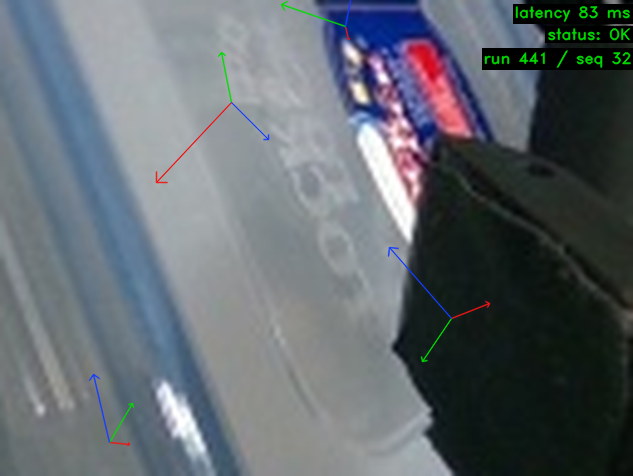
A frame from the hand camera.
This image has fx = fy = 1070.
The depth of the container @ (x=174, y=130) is 9.7cm.
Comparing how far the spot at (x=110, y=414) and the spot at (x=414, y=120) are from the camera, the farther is the spot at (x=414, y=120).
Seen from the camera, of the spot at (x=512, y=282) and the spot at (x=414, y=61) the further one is the spot at (x=414, y=61).
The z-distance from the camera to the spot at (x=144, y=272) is 8.7cm.
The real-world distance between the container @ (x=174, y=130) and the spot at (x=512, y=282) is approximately 3.2cm.
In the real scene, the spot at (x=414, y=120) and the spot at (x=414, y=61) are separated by 1.2cm, point to point.
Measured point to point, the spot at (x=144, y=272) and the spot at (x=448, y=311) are 2.6cm apart.
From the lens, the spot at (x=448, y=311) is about 9.6cm away.
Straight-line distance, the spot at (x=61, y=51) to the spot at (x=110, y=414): 3.1cm.
